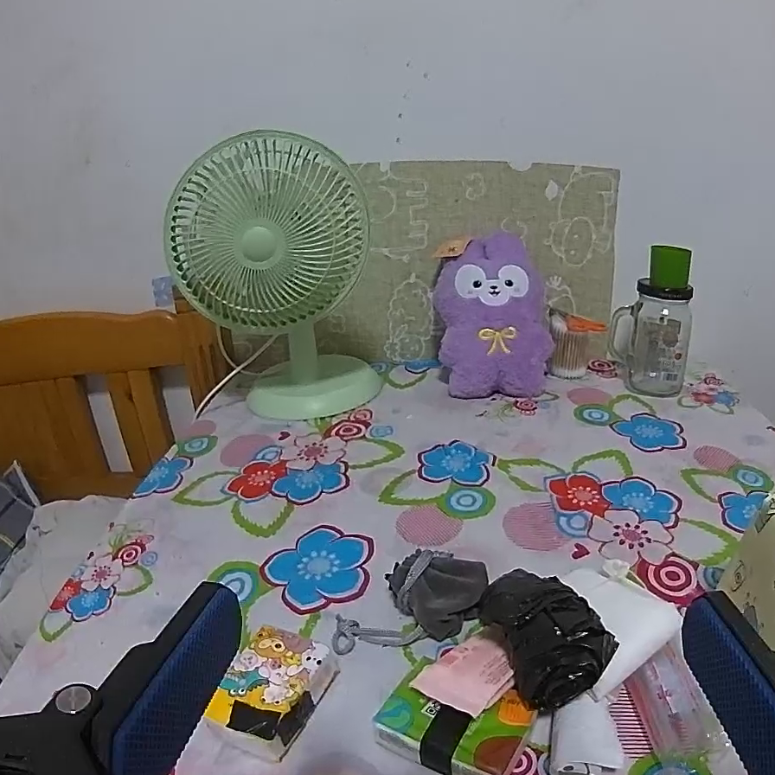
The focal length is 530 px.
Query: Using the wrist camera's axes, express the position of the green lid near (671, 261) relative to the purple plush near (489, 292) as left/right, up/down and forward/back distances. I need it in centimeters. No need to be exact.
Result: right by 22 / up by 4 / back by 5
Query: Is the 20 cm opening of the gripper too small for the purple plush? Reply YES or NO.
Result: NO
